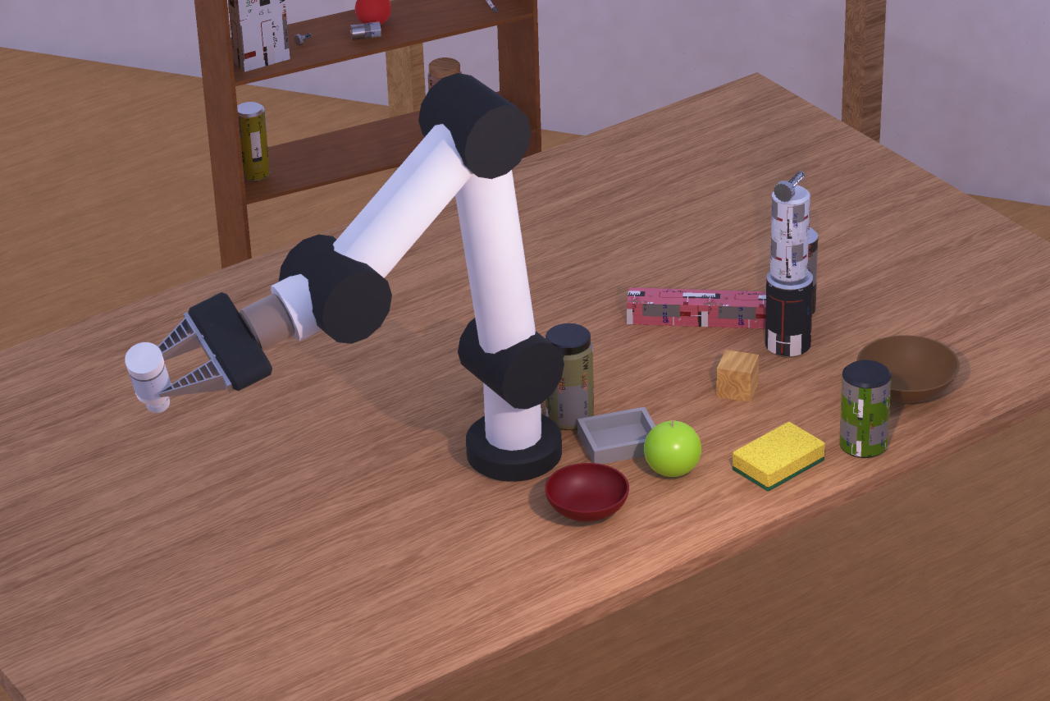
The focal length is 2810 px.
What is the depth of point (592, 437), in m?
3.89
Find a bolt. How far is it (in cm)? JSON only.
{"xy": [787, 188], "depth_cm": 389.5}
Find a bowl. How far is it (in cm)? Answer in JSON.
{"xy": [914, 366], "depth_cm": 400.0}
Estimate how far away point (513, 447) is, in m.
3.81
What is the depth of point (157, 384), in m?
3.42
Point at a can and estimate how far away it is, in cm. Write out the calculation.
Position in the image: (788, 316)
Edge pixels: (765, 313), (811, 314)
Size in pixels = sqrt((811 - 765)^2 + (314 - 313)^2) = 46 px
True size: about 6.5 cm
Distance from the camera = focal length * true size / size in pixels = 2810 * 6.5 / 46 = 397.1 cm
